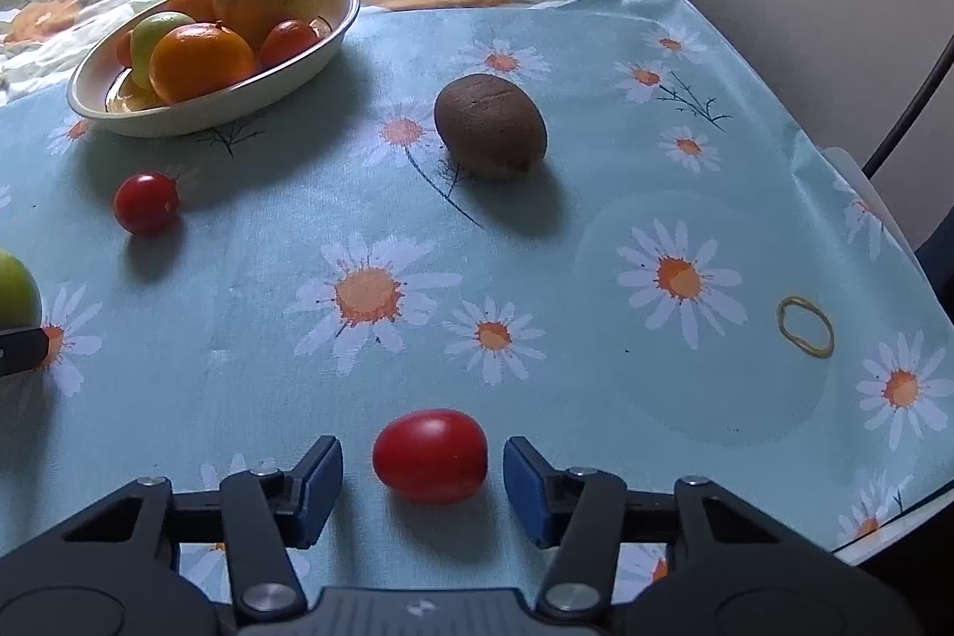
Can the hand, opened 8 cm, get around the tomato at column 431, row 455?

yes

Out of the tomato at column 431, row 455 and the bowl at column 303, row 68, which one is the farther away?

Of the tomato at column 431, row 455 and the bowl at column 303, row 68, the camera is farther from the bowl.

